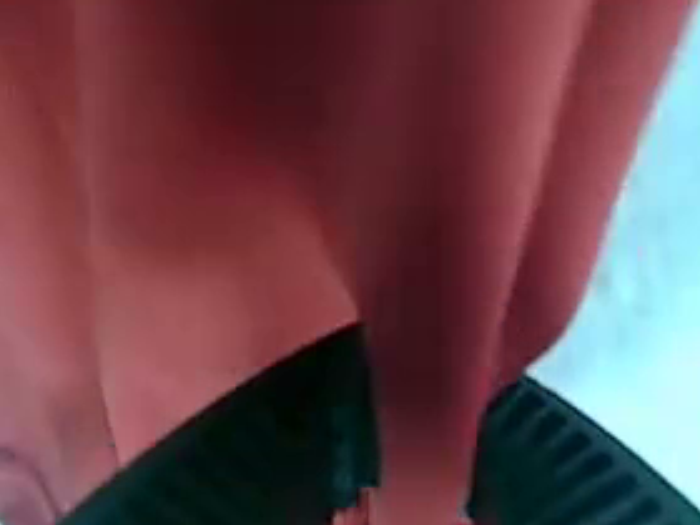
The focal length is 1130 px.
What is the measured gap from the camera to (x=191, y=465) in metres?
0.109

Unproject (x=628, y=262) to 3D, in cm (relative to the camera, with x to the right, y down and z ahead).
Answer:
(5.0, 0.0, 19.9)

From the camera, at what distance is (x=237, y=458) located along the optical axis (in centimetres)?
11.1

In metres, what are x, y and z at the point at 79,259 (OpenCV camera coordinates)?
(-0.044, -0.001, 0.189)

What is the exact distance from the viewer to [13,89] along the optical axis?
0.578ft

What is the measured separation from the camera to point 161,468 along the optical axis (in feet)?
0.356

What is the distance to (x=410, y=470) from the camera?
0.426ft

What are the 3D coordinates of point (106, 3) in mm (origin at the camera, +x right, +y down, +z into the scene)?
(-33, -36, 158)

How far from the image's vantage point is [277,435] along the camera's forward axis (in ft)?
0.376

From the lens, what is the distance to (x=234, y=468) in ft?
0.358

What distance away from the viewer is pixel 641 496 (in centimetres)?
10.3

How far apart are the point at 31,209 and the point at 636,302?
10.5 cm

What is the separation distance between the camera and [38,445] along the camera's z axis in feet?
0.701
